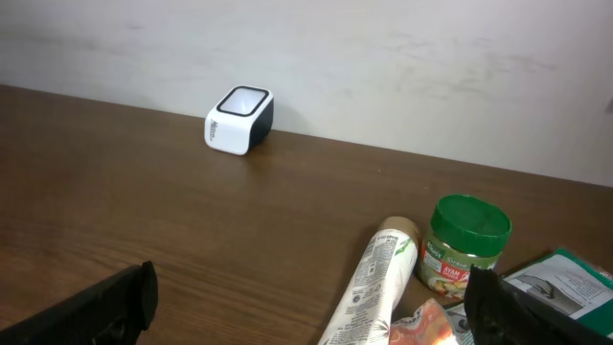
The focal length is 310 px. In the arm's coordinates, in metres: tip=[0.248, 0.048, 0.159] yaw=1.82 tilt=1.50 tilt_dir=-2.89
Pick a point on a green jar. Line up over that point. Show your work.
Green jar: at (466, 236)
Spot straight below the gripper: below the image
Offset right in the image ≈ 0.145 m
Offset up in the image ≈ 0.142 m
Image right, in the arm's axes = (cos(yaw), sin(yaw)) = (cos(1.82), sin(1.82)) = (-0.247, 0.969)
Image up, in the arm's axes = (-sin(yaw), cos(yaw)) = (-0.969, -0.247)
Move = offset right × image right + offset up × image up = 0.145 × (-0.247, 0.969) + 0.142 × (-0.969, -0.247) = (-0.173, 0.105) m
Target = tip + move = (0.248, 0.048) + (-0.173, 0.105) = (0.075, 0.153) m
Distance to move = √((-0.173)² + 0.105²) = 0.202 m
Lined up already (within 0.02 m)? 0.202 ≥ 0.02, so no
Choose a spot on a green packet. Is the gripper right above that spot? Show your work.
Green packet: at (571, 286)
Spot straight below the gripper: below the image
Offset right in the image ≈ 0.272 m
Offset up in the image ≈ 0.148 m
Image right, in the arm's axes = (cos(yaw), sin(yaw)) = (cos(1.82), sin(1.82)) = (-0.247, 0.969)
Image up, in the arm's axes = (-sin(yaw), cos(yaw)) = (-0.969, -0.247)
Move = offset right × image right + offset up × image up = 0.272 × (-0.247, 0.969) + 0.148 × (-0.969, -0.247) = (-0.211, 0.227) m
Target = tip + move = (0.248, 0.048) + (-0.211, 0.227) = (0.037, 0.275) m
Distance to move = √((-0.211)² + 0.227²) = 0.310 m
Lined up (within 0.02 m)? 0.310 ≥ 0.02, so no
